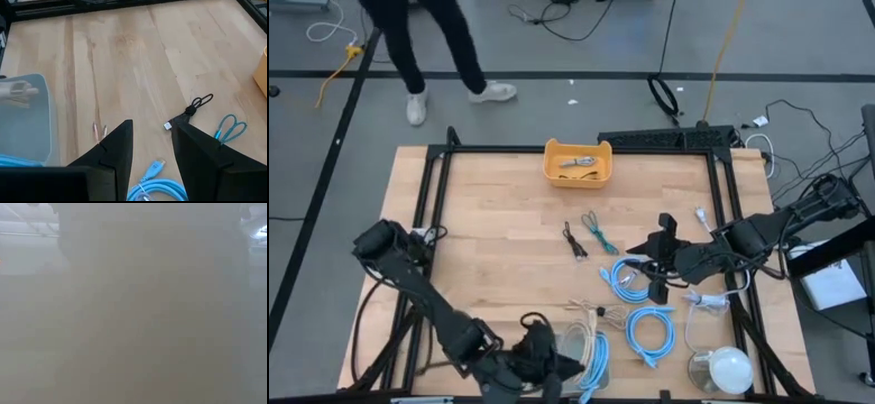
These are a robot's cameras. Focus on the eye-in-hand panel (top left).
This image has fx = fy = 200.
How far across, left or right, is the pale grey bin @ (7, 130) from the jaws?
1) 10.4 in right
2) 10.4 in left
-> 2
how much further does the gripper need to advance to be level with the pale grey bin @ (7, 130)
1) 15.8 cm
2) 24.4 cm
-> 2
